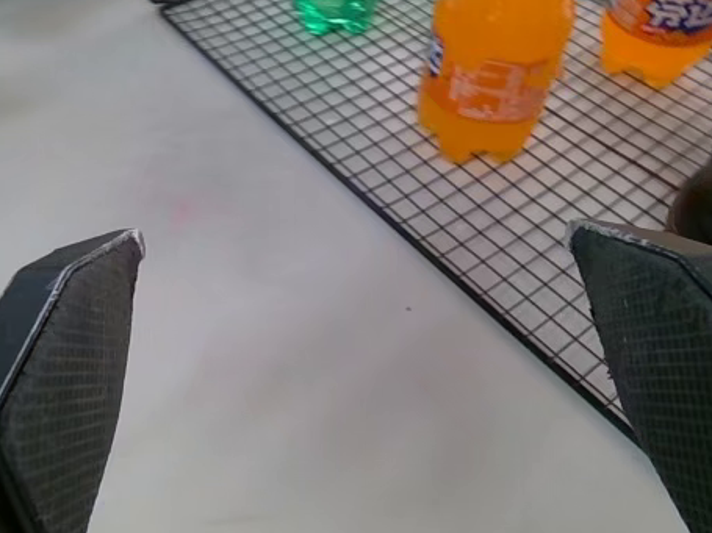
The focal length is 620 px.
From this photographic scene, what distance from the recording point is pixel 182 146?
32.8cm

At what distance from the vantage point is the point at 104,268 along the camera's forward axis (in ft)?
0.278

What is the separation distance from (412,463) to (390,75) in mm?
248

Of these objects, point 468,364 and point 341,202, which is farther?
point 341,202

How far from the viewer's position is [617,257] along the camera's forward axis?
9.3cm

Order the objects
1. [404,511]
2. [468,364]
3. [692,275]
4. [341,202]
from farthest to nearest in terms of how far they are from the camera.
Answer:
[341,202]
[468,364]
[404,511]
[692,275]

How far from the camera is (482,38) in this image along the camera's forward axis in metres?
0.280

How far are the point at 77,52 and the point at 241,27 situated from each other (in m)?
0.110

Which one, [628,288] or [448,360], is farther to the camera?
[448,360]

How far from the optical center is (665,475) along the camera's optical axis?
0.083 metres

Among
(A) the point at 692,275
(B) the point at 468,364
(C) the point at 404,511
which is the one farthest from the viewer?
(B) the point at 468,364

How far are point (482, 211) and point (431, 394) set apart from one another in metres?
0.109

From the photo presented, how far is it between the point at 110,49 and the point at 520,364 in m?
0.310

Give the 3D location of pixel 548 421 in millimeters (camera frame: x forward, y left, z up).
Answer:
(250, -73, -59)

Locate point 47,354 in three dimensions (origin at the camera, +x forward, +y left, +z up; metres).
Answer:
(0.066, 0.034, -0.010)

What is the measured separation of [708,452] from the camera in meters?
0.075

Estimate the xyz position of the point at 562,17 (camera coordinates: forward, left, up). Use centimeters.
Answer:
(27.3, -9.1, 11.0)

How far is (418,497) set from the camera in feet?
0.736

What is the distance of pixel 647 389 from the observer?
0.086 m

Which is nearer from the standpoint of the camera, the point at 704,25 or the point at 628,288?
the point at 628,288

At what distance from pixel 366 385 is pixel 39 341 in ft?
0.635

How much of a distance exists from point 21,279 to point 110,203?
24.1 centimetres

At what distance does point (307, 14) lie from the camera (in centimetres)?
39.8
